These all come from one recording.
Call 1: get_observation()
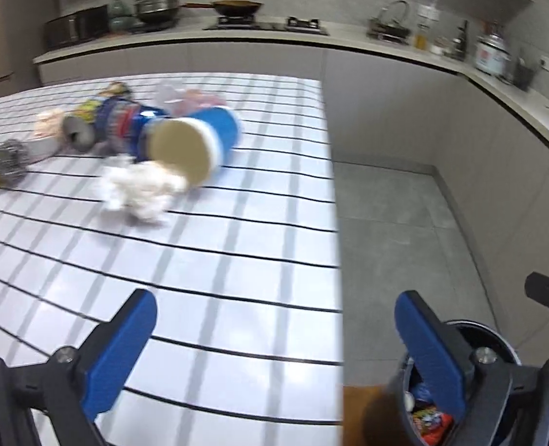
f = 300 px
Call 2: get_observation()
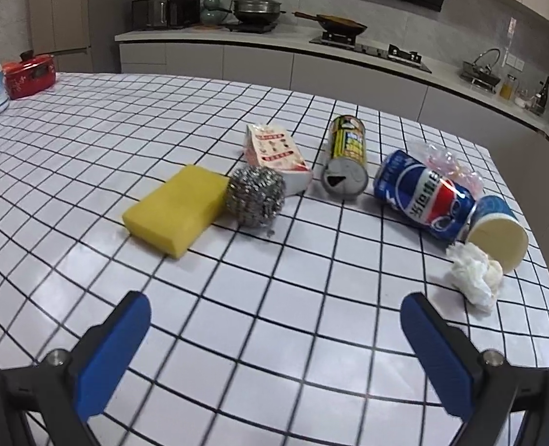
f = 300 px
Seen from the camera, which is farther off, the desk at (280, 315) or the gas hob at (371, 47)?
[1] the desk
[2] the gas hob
[2] the gas hob
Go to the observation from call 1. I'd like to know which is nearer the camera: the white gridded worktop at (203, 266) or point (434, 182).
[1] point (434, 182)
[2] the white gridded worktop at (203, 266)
[2] the white gridded worktop at (203, 266)
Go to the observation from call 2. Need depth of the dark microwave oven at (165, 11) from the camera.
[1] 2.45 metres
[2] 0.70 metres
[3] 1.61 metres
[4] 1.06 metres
[3] 1.61 metres
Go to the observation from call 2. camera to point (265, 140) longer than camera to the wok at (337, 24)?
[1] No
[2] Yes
[1] No
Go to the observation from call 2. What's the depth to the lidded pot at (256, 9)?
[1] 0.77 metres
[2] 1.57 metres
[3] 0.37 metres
[2] 1.57 metres
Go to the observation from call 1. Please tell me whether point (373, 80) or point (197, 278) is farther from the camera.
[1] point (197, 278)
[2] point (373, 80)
[2] point (373, 80)
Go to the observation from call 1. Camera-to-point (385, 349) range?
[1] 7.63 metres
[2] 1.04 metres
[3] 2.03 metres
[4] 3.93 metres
[2] 1.04 metres
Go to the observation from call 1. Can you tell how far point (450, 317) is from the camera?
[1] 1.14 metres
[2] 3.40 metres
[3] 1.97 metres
[1] 1.14 metres
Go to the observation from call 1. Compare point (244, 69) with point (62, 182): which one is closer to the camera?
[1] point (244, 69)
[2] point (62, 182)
[2] point (62, 182)
